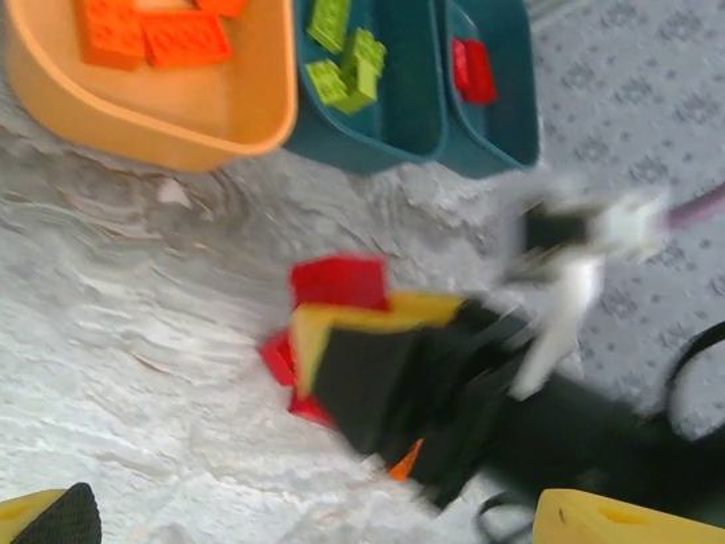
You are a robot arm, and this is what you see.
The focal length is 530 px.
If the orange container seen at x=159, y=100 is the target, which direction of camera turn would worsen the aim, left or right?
Right.
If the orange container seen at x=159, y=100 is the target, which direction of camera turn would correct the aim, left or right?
Left.
